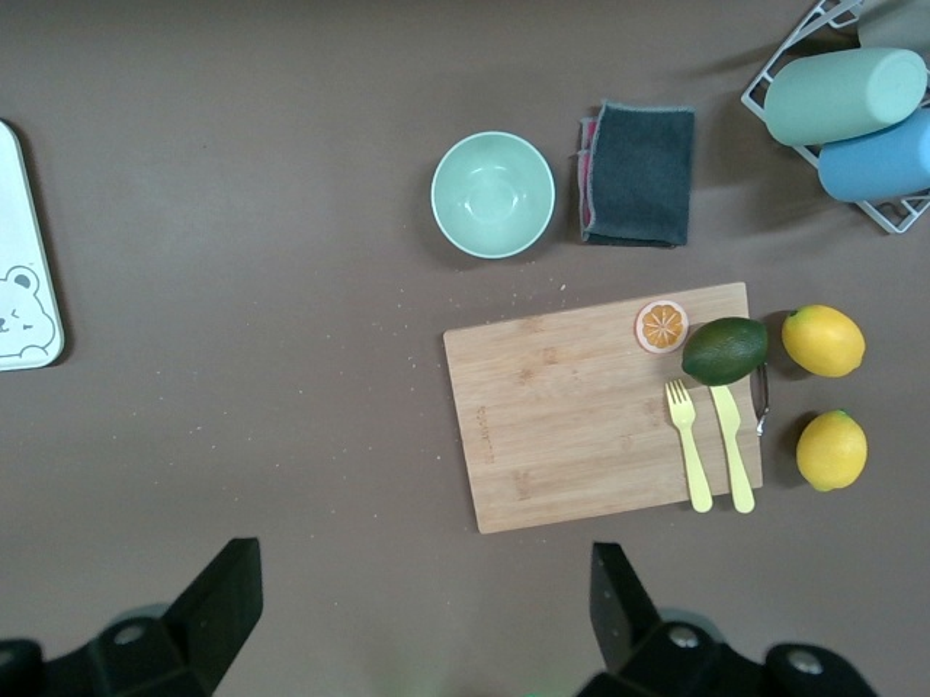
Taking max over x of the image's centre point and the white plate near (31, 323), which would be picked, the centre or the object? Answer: The centre
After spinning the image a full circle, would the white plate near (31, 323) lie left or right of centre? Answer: Left
